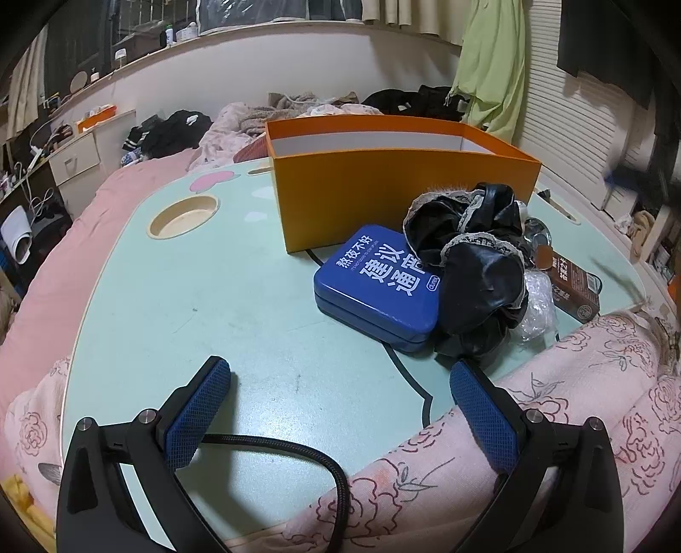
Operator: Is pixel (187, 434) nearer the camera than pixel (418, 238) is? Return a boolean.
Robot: true
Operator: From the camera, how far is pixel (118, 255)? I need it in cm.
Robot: 18.2 centimetres
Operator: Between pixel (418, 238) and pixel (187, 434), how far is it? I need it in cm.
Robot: 13.7 centimetres
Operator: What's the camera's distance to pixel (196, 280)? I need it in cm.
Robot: 15.9 centimetres
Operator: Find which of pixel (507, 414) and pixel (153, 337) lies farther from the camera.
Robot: pixel (153, 337)
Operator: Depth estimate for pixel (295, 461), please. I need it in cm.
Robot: 8.8 centimetres
